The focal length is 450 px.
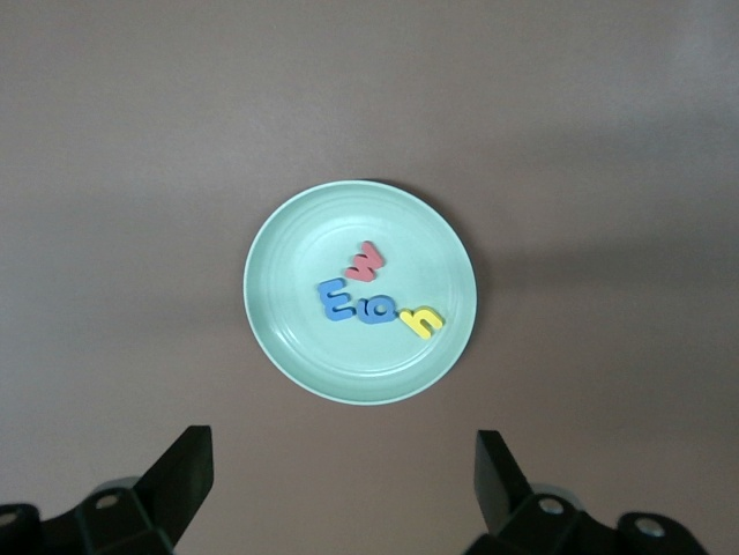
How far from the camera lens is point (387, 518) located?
0.47 m

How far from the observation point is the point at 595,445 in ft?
1.36

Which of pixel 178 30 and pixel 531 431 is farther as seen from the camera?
pixel 531 431

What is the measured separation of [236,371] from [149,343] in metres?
0.09

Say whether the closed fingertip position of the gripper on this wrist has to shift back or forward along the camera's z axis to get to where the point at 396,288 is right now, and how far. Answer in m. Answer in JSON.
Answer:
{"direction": "forward", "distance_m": 0.230}

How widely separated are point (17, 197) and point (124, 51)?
0.591 ft

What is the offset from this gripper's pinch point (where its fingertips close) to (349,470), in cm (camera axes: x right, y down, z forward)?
(-1.4, 13.1, 29.5)

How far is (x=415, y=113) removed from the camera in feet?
1.17

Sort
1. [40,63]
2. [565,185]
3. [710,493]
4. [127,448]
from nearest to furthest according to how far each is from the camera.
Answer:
1. [565,185]
2. [40,63]
3. [710,493]
4. [127,448]

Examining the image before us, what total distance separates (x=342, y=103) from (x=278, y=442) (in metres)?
0.33

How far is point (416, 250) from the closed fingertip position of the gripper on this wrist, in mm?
239

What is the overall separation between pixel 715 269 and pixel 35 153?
0.60 metres

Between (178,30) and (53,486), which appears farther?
(53,486)

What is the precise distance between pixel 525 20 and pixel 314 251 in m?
0.24

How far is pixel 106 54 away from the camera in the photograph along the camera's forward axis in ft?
1.24

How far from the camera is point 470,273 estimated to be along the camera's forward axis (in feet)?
1.17

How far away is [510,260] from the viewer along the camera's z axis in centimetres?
37.7

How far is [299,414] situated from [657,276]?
1.138 ft

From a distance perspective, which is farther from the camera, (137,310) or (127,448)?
(127,448)

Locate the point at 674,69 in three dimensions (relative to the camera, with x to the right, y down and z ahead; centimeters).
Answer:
(21.9, -15.4, 32.2)

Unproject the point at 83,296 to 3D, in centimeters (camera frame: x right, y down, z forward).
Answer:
(-29.1, 1.4, 44.6)

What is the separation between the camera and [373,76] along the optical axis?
1.154ft

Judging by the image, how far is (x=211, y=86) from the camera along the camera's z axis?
37.1 centimetres

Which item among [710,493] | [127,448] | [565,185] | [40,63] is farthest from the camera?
[127,448]

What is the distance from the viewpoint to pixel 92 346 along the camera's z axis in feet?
1.51

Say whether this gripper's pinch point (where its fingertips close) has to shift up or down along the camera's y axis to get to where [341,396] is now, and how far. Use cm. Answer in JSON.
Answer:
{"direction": "down", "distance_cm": 4.2}

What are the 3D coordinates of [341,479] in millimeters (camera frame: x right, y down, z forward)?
(-33, 205, 464)
